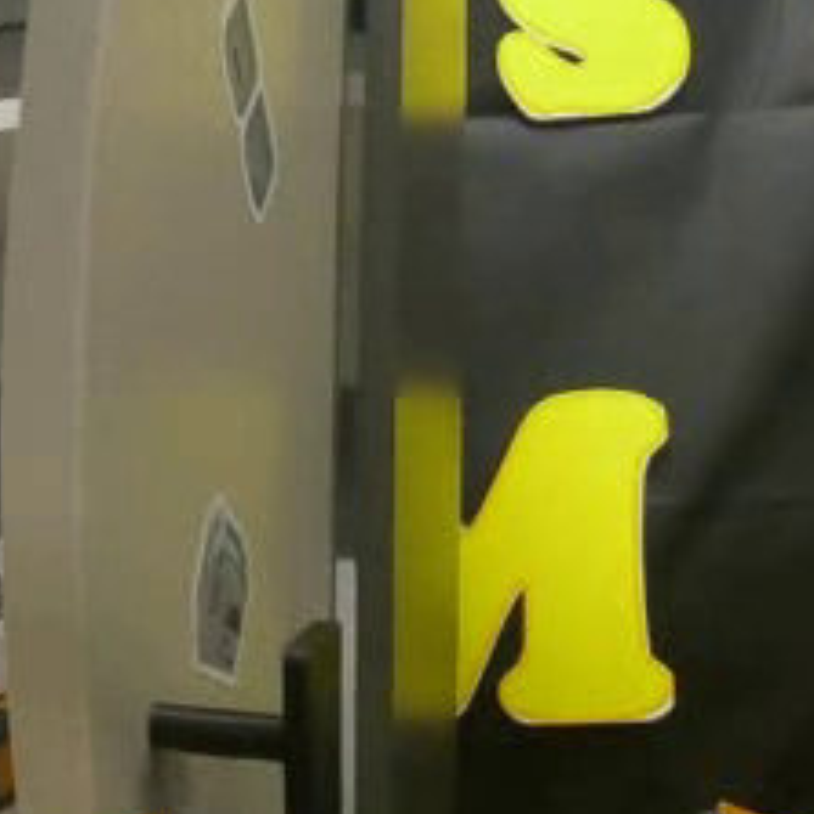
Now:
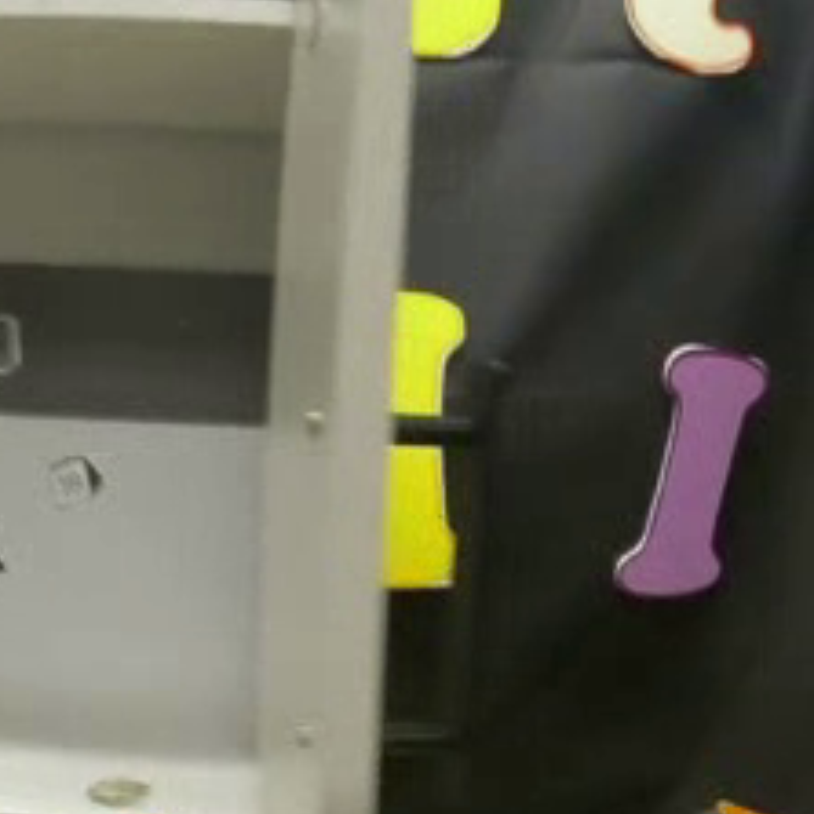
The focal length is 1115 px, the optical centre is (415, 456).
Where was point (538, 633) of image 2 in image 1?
[763, 769]
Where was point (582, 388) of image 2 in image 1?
[812, 487]
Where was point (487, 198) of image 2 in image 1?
[689, 274]
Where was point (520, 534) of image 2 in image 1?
[746, 659]
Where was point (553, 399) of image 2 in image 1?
[778, 501]
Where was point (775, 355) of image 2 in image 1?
out of view
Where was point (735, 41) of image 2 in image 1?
out of view
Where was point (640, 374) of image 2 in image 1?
out of view
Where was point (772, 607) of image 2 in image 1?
out of view
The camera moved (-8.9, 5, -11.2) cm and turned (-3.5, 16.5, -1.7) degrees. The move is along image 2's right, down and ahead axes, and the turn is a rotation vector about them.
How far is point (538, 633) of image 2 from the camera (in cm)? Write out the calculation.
Match in image 1: (763, 769)
Lens distortion: too large to triangulate
Estimated depth ~ 111.1 cm
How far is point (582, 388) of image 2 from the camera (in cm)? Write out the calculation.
Match in image 1: (812, 487)
Lens distortion: too large to triangulate
Estimated depth ~ 107.5 cm
